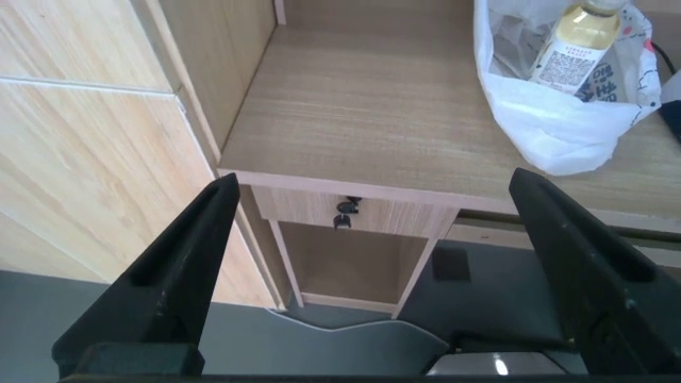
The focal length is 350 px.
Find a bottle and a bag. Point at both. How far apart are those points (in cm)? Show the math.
Bottle: at (585, 32), depth ≈ 36.7 cm
Bag: at (564, 128), depth ≈ 39.2 cm
Difference in the image plane ≈ 9.7 cm
Depth difference = 39.2 − 36.7 = 2.5 cm
Total distance = √(difference in the image plane² + depth difference²) = √(9.7² + 2.5²) = 10.0 cm
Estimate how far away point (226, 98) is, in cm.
42.7
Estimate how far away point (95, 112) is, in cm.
36.4
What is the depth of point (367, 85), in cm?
50.5
